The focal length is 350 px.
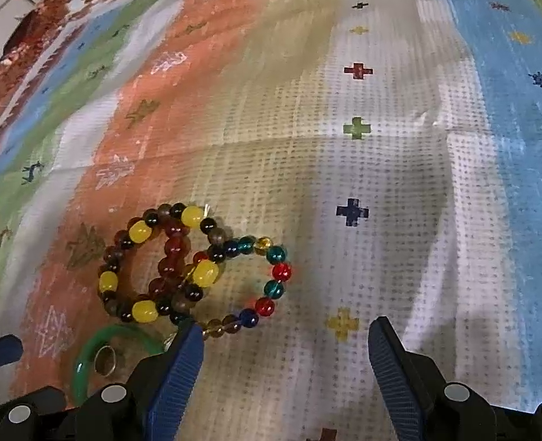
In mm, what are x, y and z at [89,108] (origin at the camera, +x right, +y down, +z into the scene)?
(-200, -125, 329)

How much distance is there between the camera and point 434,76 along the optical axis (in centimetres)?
20.2

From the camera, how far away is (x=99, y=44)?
0.44 meters

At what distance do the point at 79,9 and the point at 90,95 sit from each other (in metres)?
0.53

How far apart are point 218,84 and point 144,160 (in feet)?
0.28

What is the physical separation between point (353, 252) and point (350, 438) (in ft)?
0.29

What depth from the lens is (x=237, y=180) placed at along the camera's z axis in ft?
0.69

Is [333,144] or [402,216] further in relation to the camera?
[333,144]

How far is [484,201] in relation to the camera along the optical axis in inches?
6.08

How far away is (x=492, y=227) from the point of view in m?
0.15

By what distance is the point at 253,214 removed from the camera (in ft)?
0.64

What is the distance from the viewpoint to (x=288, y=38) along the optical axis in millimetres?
277

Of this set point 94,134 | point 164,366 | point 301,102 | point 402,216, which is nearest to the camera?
point 164,366

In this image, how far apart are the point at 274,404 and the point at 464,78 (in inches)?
9.01

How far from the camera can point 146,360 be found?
0.296 ft

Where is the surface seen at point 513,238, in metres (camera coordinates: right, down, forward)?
(0.119, 0.007, 0.141)

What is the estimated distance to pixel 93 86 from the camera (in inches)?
14.27

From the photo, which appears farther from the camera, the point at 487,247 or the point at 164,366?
the point at 487,247

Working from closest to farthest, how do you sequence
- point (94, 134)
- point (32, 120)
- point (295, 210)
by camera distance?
point (295, 210)
point (94, 134)
point (32, 120)

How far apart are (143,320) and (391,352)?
13.3 cm

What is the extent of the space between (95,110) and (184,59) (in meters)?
0.11

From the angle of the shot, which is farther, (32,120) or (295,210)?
(32,120)

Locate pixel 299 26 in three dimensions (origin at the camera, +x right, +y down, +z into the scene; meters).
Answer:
(0.023, -0.180, 0.283)
